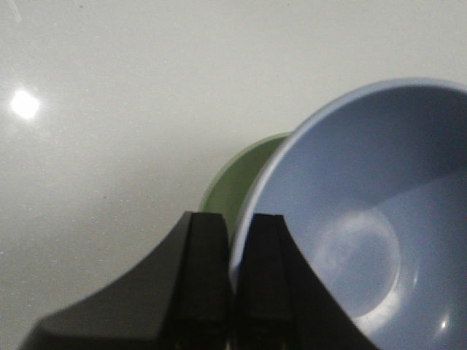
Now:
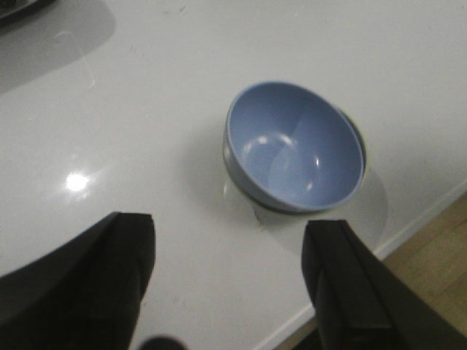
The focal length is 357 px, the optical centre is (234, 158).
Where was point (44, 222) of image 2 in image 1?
out of view
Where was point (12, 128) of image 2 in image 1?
out of view
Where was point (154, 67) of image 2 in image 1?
[96, 34]
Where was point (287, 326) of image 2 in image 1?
out of view
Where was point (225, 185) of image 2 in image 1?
hidden
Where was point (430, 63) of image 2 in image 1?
out of view
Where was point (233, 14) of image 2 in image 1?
out of view
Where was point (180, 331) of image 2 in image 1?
out of view
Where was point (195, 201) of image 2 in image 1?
hidden
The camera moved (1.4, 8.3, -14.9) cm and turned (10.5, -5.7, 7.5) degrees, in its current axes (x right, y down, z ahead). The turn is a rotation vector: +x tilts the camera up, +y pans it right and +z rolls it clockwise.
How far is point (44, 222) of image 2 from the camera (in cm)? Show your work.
In image 1: out of view, so can't triangulate
Estimated depth ≈ 35.2 cm
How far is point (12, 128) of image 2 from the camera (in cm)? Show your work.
In image 1: out of view, so can't triangulate
Estimated depth ≈ 39.6 cm
